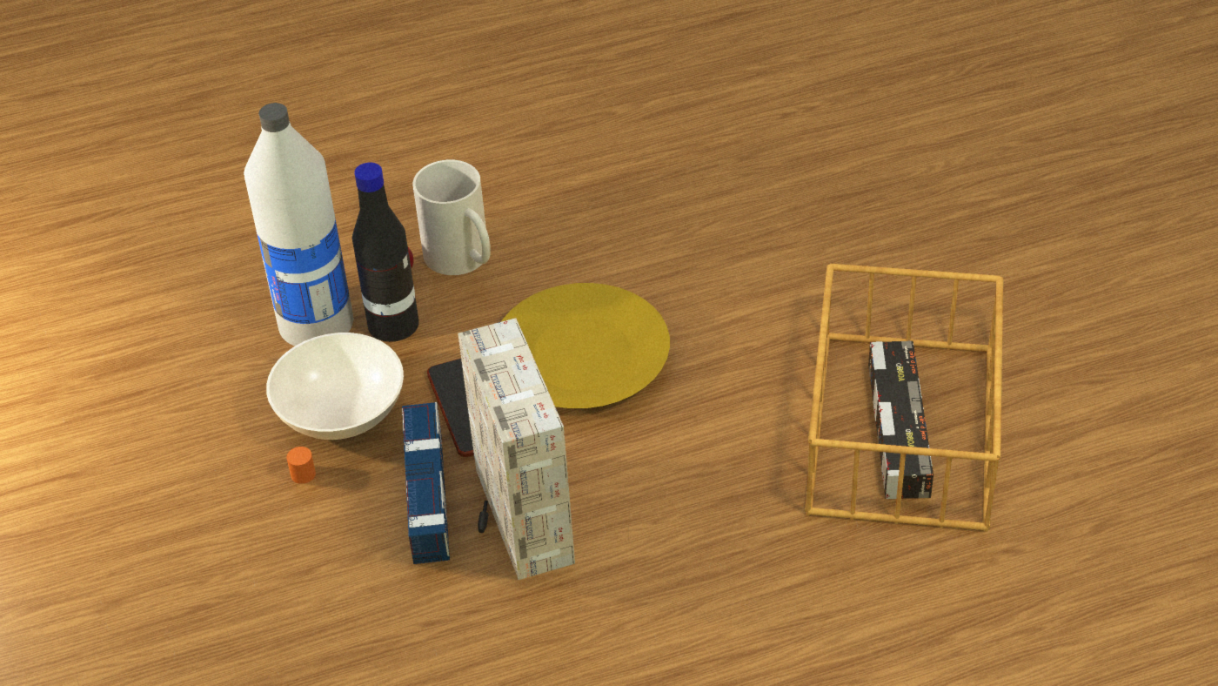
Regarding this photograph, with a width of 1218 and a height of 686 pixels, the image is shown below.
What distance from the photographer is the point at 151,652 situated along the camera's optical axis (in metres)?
1.964

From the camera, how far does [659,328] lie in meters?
2.235

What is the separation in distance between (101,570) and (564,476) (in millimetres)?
510

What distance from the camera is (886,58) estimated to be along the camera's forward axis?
8.547 ft

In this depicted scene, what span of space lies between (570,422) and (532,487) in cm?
25.2

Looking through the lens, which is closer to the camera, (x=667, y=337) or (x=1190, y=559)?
(x=1190, y=559)

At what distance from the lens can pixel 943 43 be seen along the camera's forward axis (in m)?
2.623

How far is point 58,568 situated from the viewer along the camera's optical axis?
6.710 feet

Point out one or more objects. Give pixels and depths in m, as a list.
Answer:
- box [518,447]: 1.873 m
- bowl [335,385]: 2.211 m

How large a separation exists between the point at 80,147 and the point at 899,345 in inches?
43.39

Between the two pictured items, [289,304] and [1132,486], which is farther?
[289,304]

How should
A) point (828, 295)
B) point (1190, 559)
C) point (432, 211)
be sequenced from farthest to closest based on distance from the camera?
point (432, 211) > point (828, 295) > point (1190, 559)

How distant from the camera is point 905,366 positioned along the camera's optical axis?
2.149m

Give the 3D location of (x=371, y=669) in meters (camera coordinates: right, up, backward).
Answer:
(-0.234, -0.323, -1.938)

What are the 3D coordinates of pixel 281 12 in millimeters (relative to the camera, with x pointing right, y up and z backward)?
(-457, 461, -2736)

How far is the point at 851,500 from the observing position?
6.657 ft

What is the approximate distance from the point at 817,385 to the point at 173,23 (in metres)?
1.184

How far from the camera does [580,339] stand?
7.375ft
